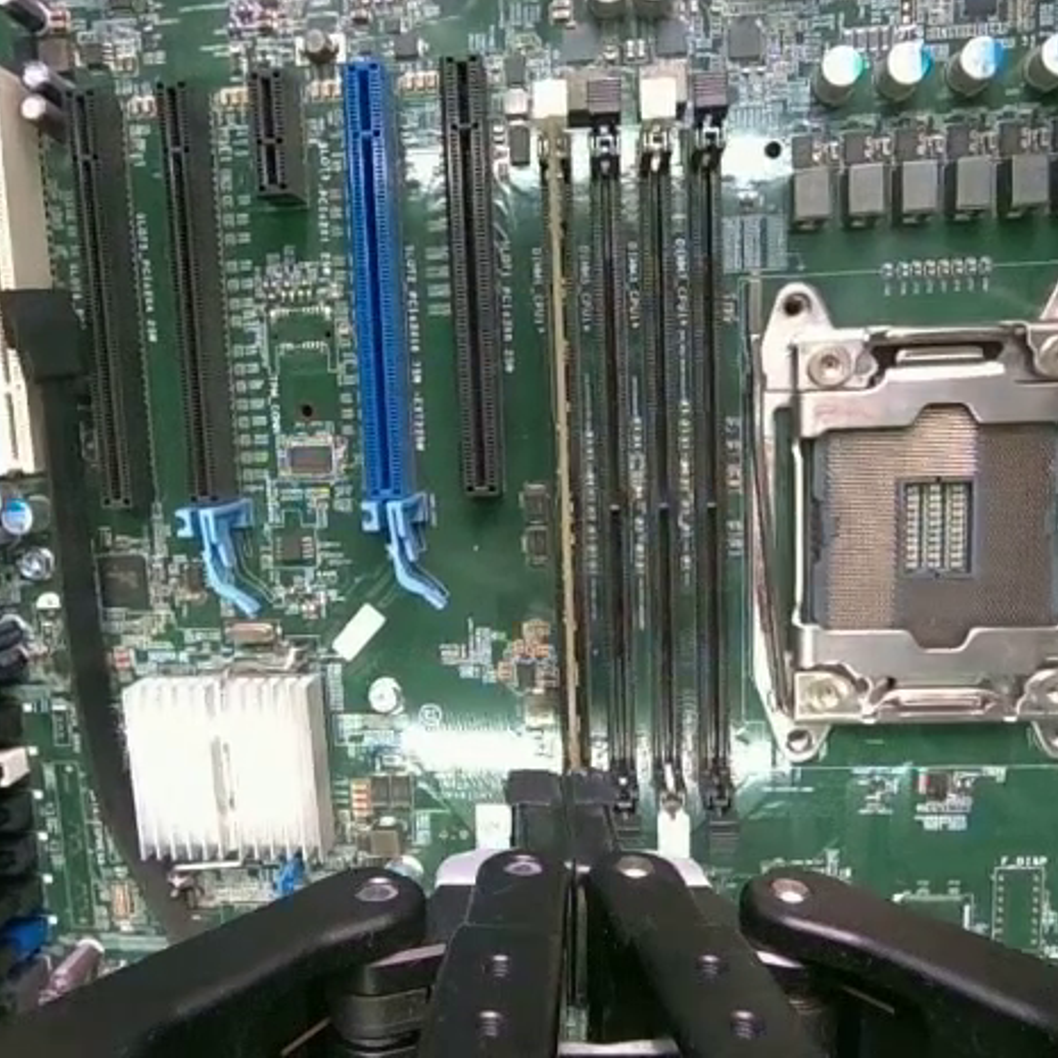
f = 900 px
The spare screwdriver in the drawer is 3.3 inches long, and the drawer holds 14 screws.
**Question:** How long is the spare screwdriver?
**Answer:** The spare screwdriver is 3.3 inches long.

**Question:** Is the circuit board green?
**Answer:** Yes, it's green.

**Question:** Please work out how wide the silver heatsink at pixel (230, 763) is. (Unit: centimeters) A rough figure will do.
**Answer:** 5cm

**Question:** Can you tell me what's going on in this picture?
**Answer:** A black gripper reaches over a green computer motherboard with long expansion slots, memory slots, a finned metal heatsink and a metal-framed processor socket.

